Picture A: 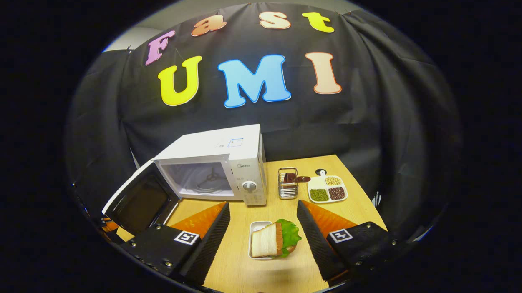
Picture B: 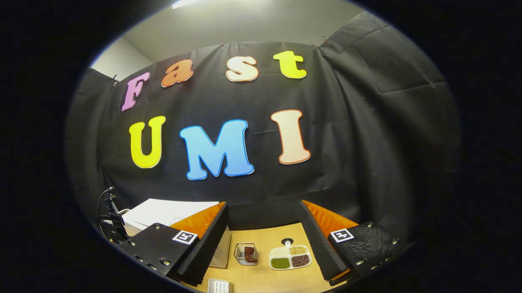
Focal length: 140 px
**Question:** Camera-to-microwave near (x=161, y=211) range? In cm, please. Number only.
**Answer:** 36.6

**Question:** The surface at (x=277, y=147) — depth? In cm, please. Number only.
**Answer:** 65.4

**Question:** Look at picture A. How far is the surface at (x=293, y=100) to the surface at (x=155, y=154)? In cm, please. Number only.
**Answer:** 99.9

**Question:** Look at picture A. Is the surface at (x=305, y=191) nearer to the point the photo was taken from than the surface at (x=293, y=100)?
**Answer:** yes

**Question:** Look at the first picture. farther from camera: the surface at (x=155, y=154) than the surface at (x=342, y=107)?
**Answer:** yes

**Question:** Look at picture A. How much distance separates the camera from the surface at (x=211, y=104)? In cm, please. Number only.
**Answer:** 64.6

